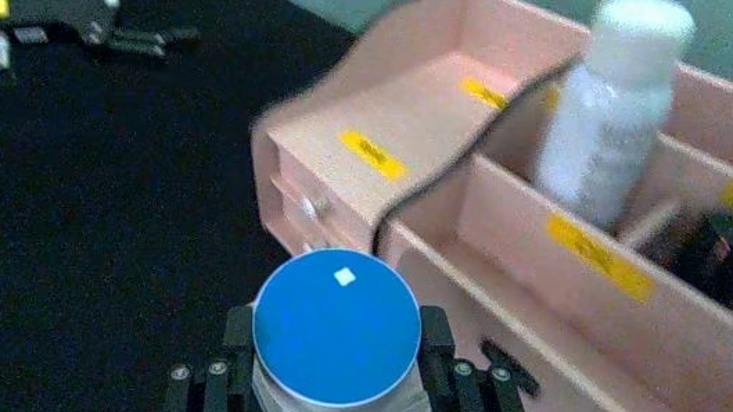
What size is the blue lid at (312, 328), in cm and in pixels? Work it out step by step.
Physical span ≈ 4.5 cm
Endpoints: (254, 328), (420, 328)
Span in pixels = 420 - 254 = 166 px
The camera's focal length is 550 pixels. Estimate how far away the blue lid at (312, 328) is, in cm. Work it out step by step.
Depth = focal length · physical span / span in pixels = 550 · 4.5 / 166 = 14.9 cm
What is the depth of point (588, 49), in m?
0.231
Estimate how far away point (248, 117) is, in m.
0.501
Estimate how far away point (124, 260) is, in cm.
37.1
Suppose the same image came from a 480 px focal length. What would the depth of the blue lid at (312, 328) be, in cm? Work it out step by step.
Depth = focal length · physical span / span in pixels = 480 · 4.5 / 166 = 13.0 cm
